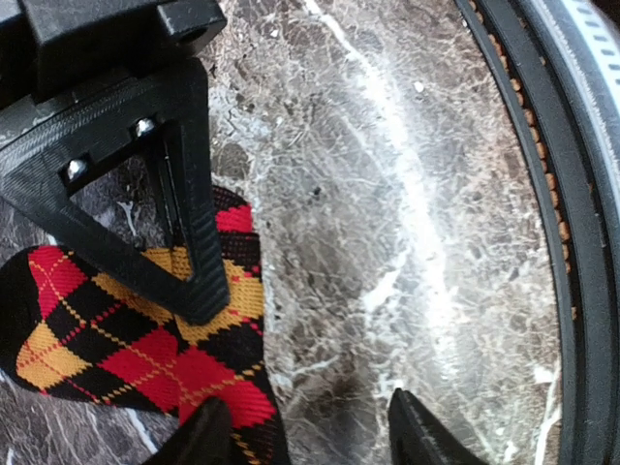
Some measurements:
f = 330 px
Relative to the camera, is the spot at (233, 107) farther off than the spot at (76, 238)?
yes
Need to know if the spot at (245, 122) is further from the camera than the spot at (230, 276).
yes
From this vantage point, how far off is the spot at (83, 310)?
12cm
